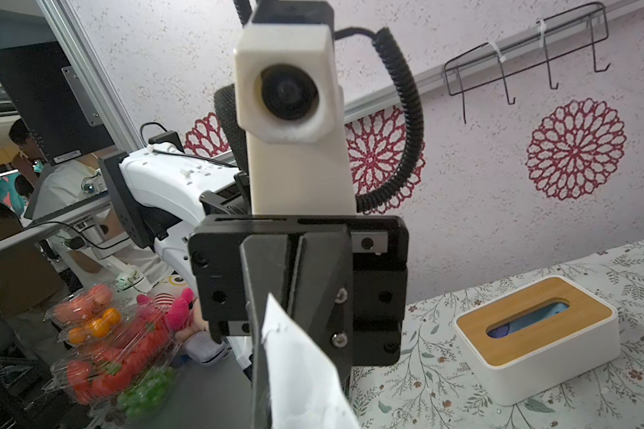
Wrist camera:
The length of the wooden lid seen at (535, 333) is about 17.0 cm.
